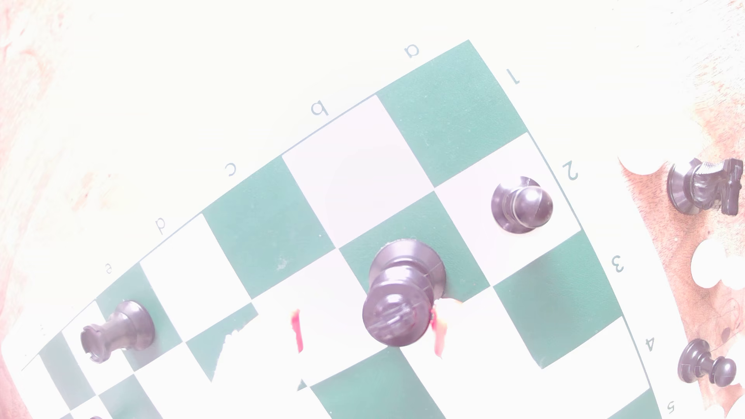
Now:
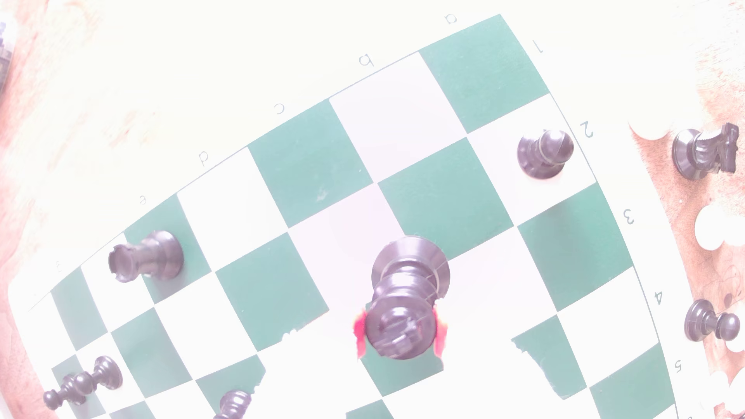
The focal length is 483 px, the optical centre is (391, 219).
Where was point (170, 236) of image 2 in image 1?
[138, 307]
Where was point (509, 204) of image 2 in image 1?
[484, 263]
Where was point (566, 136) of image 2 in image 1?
[543, 196]
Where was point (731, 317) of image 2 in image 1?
[727, 362]
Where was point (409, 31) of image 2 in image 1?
[364, 72]
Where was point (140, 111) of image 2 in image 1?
[95, 175]
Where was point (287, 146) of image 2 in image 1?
[242, 212]
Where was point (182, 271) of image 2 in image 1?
[155, 340]
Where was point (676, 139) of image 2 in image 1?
[672, 170]
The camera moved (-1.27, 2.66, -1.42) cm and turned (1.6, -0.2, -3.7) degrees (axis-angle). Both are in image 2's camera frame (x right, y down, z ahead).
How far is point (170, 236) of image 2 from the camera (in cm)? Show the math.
Same point in image 1: (138, 307)
Lens distortion: too large to triangulate
Estimated depth ≈ 18.1 cm
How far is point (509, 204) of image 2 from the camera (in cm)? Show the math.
Same point in image 1: (484, 263)
Lens distortion: small
Corrected for the turn = (484, 263) rotated by (-1.6, 0.2, 3.7) degrees = (483, 283)
Shift in y = 283 - 204 = 79 px
Pixels from centre = 283 - 219 = 64 px
Depth = (focal length * move down - pixels from centre * move ahead) / shift = (483 * 2.66 - 64 * (-1.42)) / 79 = (1284.78 - (-90.88)) / 79 = 1375.66 / 79 = 17.4 cm
